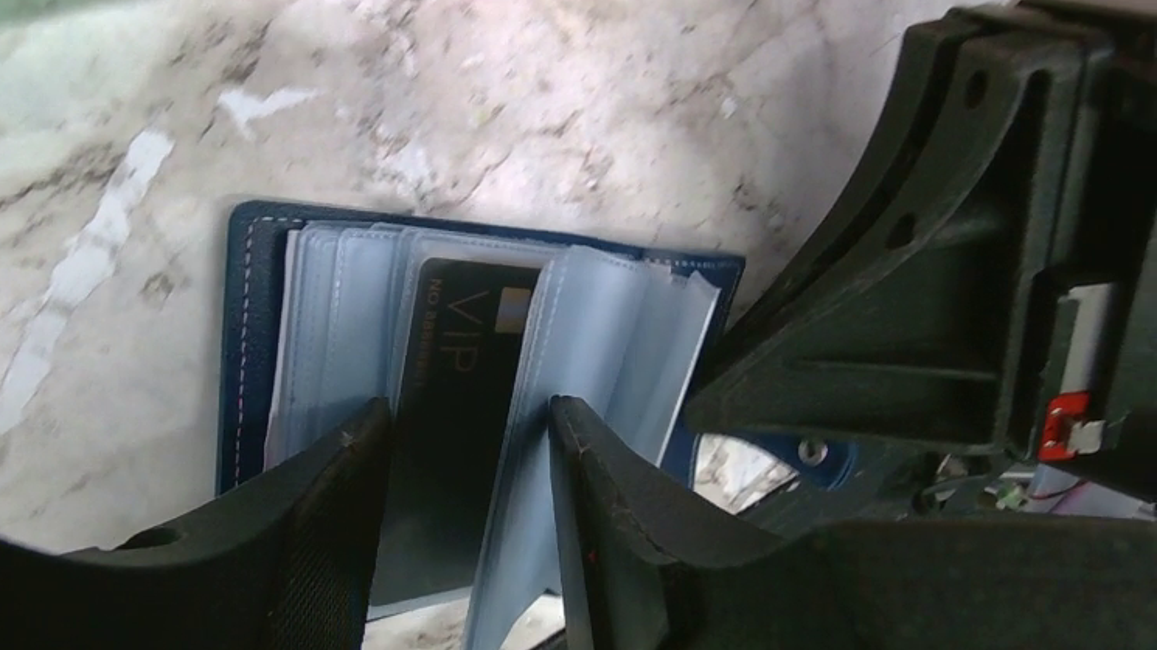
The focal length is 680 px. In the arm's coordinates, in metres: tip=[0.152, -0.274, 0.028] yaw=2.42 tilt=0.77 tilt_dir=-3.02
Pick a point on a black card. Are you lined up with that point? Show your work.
Black card: pixel (472, 295)
Spot straight below the gripper: (446, 391)
Offset right in the picture ~ 0.007 m
Offset up in the picture ~ 0.022 m
Picture right, in the arm's axes = (cos(yaw), sin(yaw)) = (cos(2.42), sin(2.42)) = (-0.751, 0.661)
Picture up, in the arm's axes = (-sin(yaw), cos(yaw)) = (-0.661, -0.751)
Move = offset right * picture right + offset up * picture up = 0.007 * (-0.751, 0.661) + 0.022 * (-0.661, -0.751) = (-0.020, -0.012) m
New position = tip + move = (0.152, -0.274) + (-0.020, -0.012) = (0.132, -0.286) m
Distance to move = sqrt((-0.020)**2 + (-0.012)**2) = 0.023 m
Lined up (within 0.02 m)? 0.023 >= 0.02, so no
